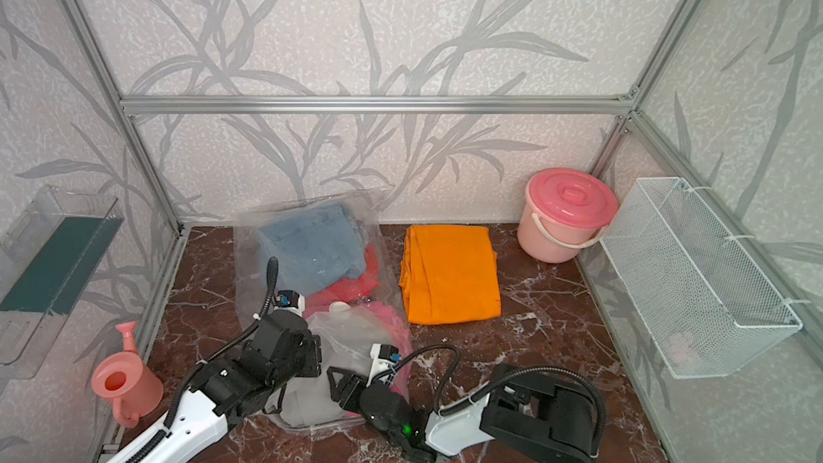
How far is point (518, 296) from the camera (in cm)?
107.3
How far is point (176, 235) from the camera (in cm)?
124.9
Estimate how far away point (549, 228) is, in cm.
102.1
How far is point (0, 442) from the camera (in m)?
0.67
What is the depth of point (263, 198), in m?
1.20
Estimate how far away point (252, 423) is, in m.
0.87
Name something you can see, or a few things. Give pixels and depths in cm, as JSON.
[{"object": "blue folded towel", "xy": [315, 247], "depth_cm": 103.9}, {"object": "pink watering can", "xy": [134, 387], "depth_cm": 79.7}, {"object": "pink lidded bucket", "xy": [565, 211], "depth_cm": 100.0}]
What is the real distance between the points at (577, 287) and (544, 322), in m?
0.16
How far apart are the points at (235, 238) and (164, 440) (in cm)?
77.0
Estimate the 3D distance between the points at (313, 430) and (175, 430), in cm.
42.5
